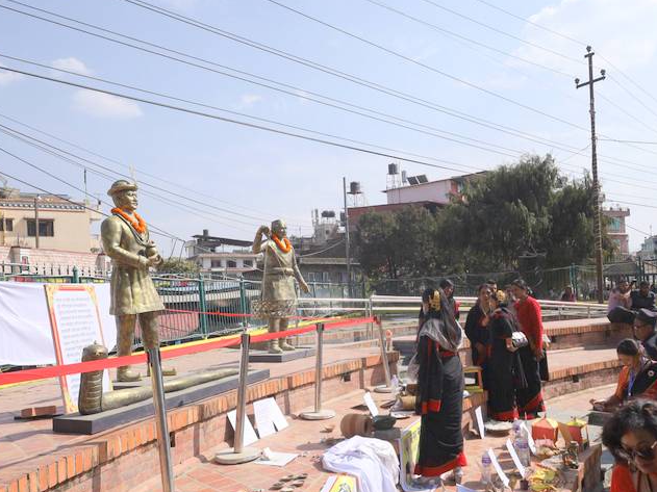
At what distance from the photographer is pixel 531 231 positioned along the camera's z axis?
26.3 meters

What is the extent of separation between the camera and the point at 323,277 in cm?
4097

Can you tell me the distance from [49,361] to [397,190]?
156 feet

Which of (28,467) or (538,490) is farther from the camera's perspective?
(538,490)

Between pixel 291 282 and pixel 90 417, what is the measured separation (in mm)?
4376

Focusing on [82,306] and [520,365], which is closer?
[82,306]

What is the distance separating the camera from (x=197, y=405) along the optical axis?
4.85 m

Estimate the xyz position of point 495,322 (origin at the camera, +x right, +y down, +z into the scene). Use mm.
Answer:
(1986, 921, 6380)

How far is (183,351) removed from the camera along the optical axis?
3.69m

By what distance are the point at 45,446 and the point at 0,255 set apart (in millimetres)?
20338

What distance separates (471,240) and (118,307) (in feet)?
82.9

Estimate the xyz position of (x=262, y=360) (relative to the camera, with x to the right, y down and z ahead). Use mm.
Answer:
(-908, 1658, 8003)

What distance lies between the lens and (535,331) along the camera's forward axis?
6654 mm

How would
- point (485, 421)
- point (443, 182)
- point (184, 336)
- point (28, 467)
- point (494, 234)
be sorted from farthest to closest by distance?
1. point (443, 182)
2. point (494, 234)
3. point (184, 336)
4. point (485, 421)
5. point (28, 467)

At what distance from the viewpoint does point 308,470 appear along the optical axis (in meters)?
4.44

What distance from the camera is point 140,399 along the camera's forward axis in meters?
4.69

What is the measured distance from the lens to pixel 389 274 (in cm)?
4140

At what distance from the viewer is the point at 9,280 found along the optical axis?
791 centimetres

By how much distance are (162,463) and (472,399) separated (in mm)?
3660

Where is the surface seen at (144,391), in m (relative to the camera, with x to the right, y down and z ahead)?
(-1.52, 1.23, 4.75)

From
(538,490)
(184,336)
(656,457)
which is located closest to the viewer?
(656,457)

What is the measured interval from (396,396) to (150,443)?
11.4 feet
